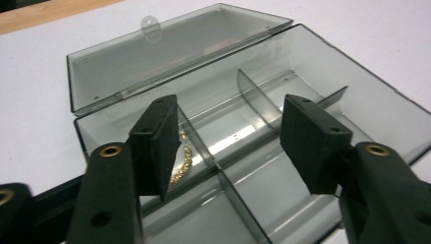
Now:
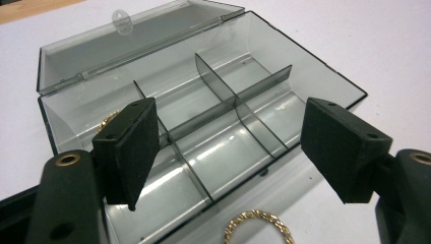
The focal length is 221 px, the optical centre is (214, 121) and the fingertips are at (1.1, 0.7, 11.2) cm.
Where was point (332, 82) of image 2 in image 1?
[399, 109]
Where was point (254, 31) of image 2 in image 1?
[302, 45]
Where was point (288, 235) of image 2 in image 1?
out of view
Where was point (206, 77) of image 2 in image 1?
[248, 95]
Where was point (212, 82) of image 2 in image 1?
[255, 100]
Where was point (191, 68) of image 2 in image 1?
[231, 84]
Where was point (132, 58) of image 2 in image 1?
[174, 76]
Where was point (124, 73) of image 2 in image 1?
[164, 91]
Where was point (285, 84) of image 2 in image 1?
[334, 106]
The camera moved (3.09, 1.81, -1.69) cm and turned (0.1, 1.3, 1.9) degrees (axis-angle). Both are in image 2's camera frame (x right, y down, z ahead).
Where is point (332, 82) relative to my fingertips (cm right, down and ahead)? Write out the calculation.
Match in image 1: (399, 109)
Lens distortion: small
With the camera's turn undone = (399, 109) rotated by (-0.1, -1.3, -1.9) degrees = (390, 104)
Parallax in x = 390 - 332 = 58 px
Pixels from centre = 390 - 214 = 176 px
Depth = (focal length * move right - pixels from centre * move ahead) / parallax = (221 * 3.09 - 176 * (-1.69)) / 58 = (682.89 - (-297.44)) / 58 = 980.33 / 58 = 16.9 cm
Right of the camera = (x - centre x) * depth / focal length = (332 - 214) * 16.9 / 221 = 9.0 cm
Down from the camera = (y - centre y) * depth / focal length = (82 - 121) * 16.9 / 221 = -3.0 cm
From the fingertips = (right, down, depth) - fingertips = (9.0, -3.0, 16.9) - (1.1, 0.7, 11.2) = (7.9, -3.7, 5.7) cm
If I closed now, would that point be between the fingertips? no
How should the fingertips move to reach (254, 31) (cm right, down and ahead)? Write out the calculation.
Match in image 1: (302, 45)
Lens distortion: small
With the camera's turn undone = (302, 45) rotated by (-0.1, -1.3, -1.9) degrees = (294, 43)
Parallax in x = 294 - 254 = 40 px
Pixels from centre = 294 - 214 = 80 px
Depth = (focal length * move right - pixels from centre * move ahead) / parallax = (221 * 3.09 - 80 * (-1.69)) / 40 = (682.89 - (-135.2)) / 40 = 818.09 / 40 = 20.5 cm
Right of the camera = (x - centre x) * depth / focal length = (254 - 214) * 20.5 / 221 = 3.7 cm
Down from the camera = (y - centre y) * depth / focal length = (31 - 121) * 20.5 / 221 = -8.3 cm
From the fingertips = (right, down, depth) - fingertips = (3.7, -8.3, 20.5) - (1.1, 0.7, 11.2) = (2.6, -9.0, 9.3) cm
If I closed now, would that point be between the fingertips? no
